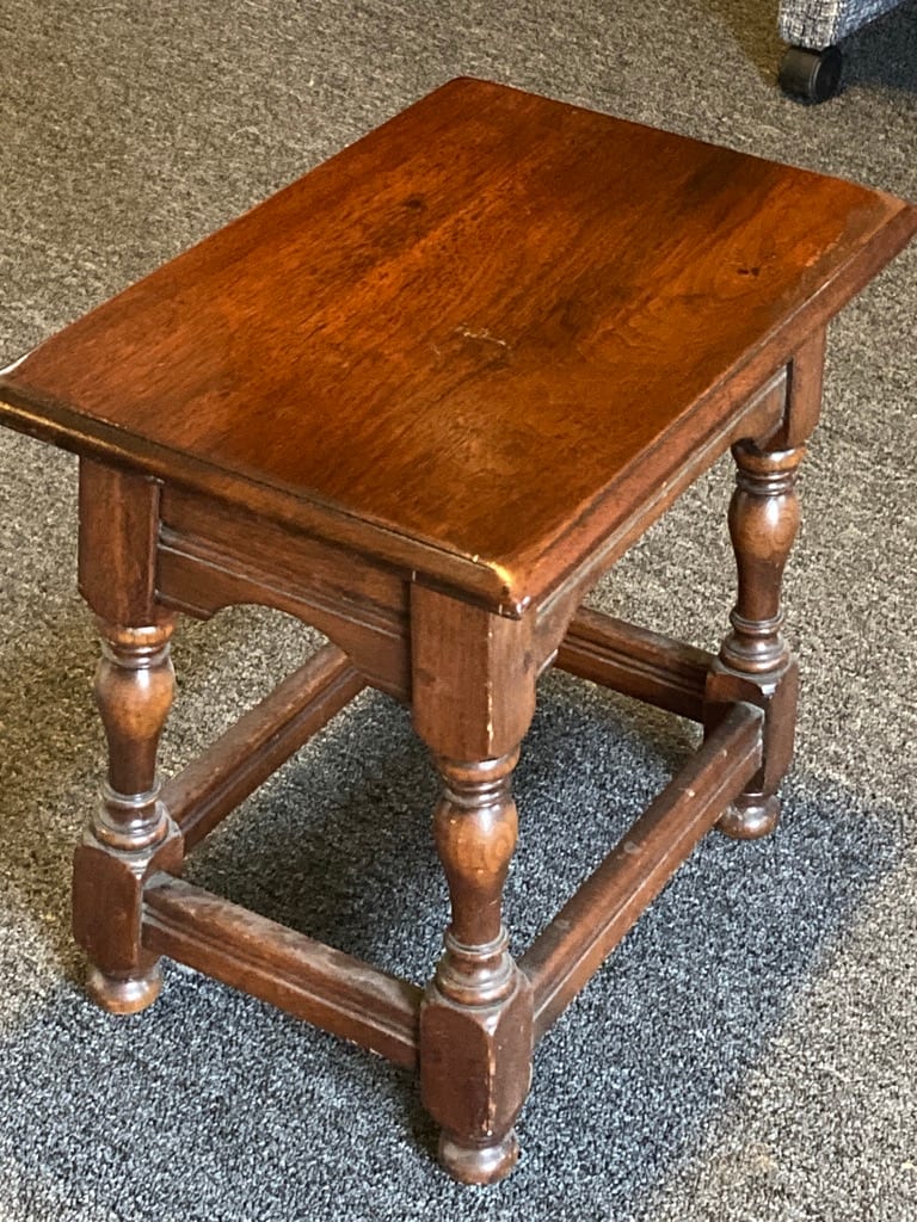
**Question:** How far does the table leg foot @ (478, 1159) lie from the point of view of this shot?
**Answer:** The camera is 5.8 feet from the table leg foot @ (478, 1159).

